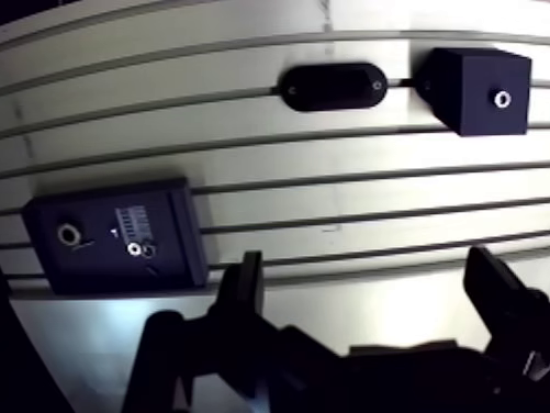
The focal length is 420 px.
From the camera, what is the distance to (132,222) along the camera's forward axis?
461mm

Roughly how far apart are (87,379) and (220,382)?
217mm

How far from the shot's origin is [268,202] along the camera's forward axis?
1.509 ft

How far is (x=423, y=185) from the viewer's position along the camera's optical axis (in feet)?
1.477

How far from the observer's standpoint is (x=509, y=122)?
13.49 inches

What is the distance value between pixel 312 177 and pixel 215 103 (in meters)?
0.129

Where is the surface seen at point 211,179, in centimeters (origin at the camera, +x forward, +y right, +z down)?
(44.7, -6.8, -2.9)

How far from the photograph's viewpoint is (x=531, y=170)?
0.440 meters

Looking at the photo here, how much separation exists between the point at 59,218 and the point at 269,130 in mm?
271

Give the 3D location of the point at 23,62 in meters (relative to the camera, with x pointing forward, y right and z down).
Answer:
(0.381, -0.275, -0.157)

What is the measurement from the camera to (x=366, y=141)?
0.427m

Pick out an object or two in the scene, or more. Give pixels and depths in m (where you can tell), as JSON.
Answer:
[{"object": "oval black holder", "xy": [332, 86], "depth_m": 0.387}, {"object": "slotted table", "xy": [378, 187], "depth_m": 0.451}, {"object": "black cube", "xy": [467, 78], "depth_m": 0.326}, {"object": "dark tray", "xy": [47, 269], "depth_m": 0.471}, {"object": "ring", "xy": [68, 235]}]

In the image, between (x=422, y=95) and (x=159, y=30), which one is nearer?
(x=159, y=30)

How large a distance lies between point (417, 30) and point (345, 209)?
20.9cm

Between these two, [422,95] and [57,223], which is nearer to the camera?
[422,95]

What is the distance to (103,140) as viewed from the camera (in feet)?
1.394

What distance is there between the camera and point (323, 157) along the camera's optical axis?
0.436 m

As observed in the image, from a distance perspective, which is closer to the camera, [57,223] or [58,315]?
[57,223]
